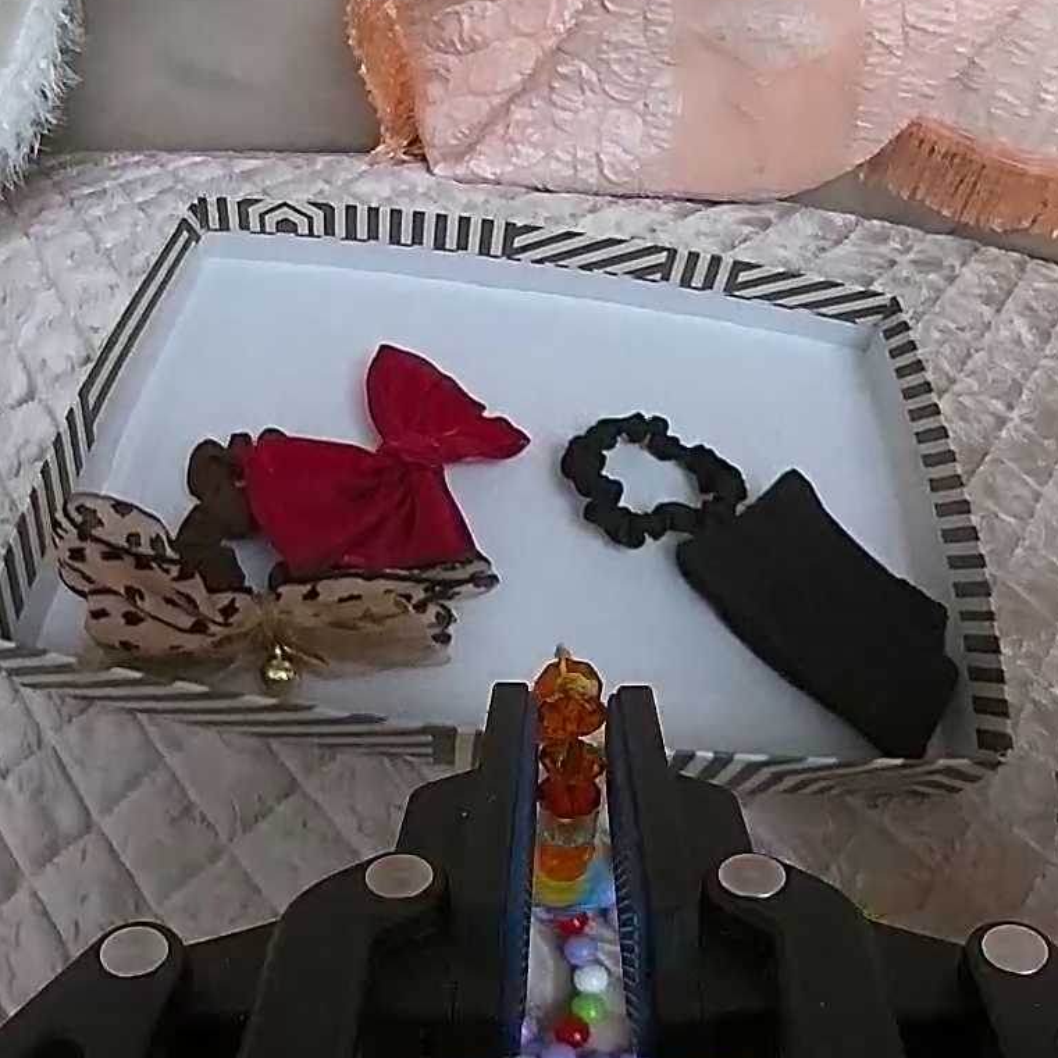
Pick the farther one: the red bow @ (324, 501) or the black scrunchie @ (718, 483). black scrunchie
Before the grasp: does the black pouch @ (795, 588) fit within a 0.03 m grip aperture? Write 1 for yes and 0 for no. 0
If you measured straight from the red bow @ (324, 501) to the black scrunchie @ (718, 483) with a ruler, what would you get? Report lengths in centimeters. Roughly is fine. 14
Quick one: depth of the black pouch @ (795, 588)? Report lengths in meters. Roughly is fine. 0.28
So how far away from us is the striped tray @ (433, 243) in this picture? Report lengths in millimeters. 368
